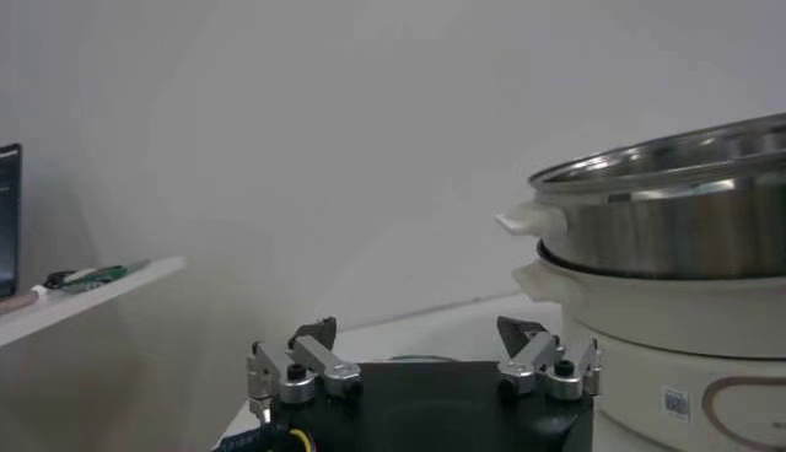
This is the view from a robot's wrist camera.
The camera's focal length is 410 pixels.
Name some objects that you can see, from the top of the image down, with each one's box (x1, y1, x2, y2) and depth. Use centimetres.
1. stainless steel steamer pot: [497, 114, 786, 279]; 24.4 cm
2. white electric cooker: [497, 114, 786, 452]; 26.5 cm
3. black laptop screen: [0, 145, 21, 298]; 67.5 cm

